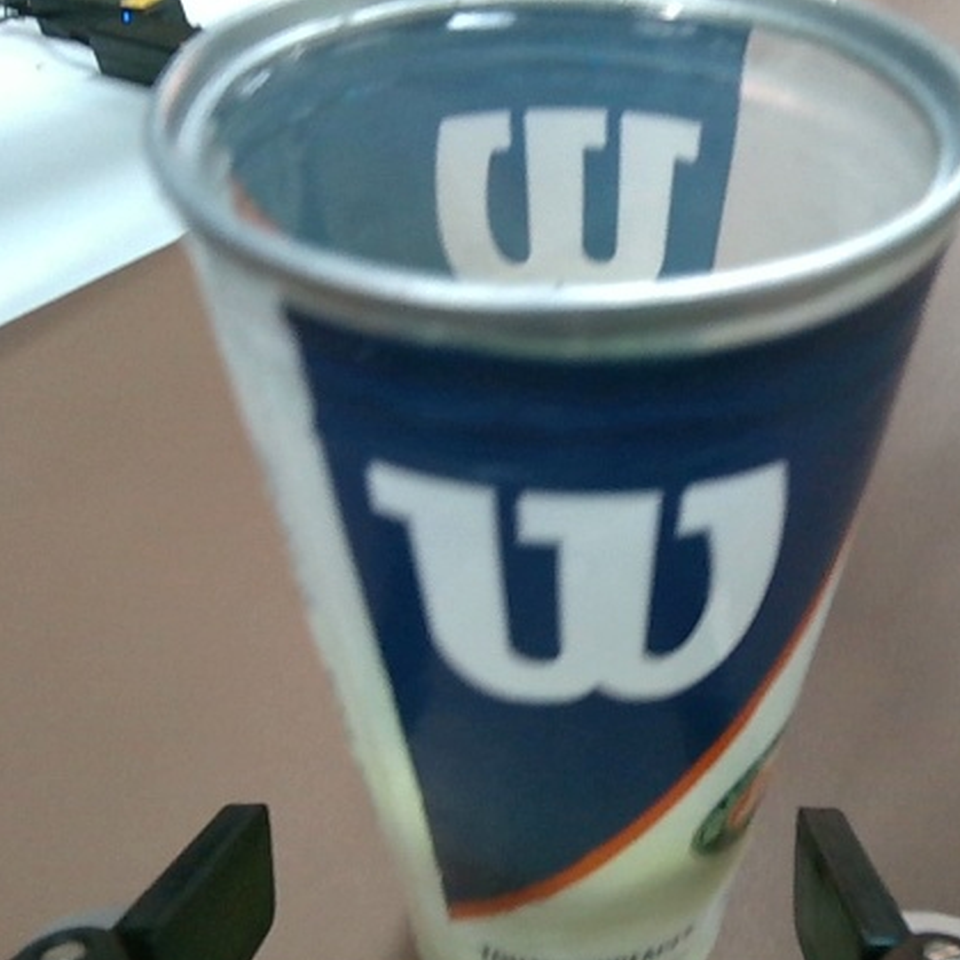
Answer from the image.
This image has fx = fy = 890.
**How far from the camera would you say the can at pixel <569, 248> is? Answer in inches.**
Looks like 5.7 inches.

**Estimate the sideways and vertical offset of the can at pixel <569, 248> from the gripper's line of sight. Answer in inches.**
Jog 0.3 inches right and 4.3 inches up.

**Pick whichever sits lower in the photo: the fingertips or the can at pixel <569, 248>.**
The fingertips are lower in the photo.

